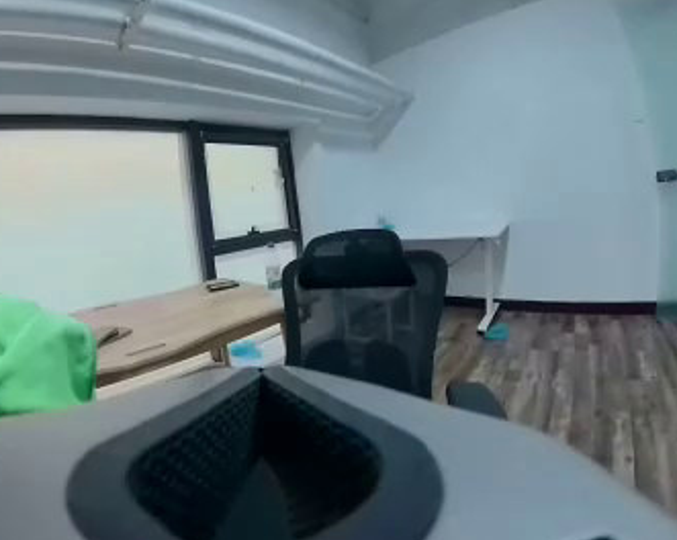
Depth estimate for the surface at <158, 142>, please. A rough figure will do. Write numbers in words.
One hundred sixty-five centimetres
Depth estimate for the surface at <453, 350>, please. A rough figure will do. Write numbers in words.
Two hundred twenty centimetres
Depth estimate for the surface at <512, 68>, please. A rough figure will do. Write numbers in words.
Two hundred eighteen centimetres
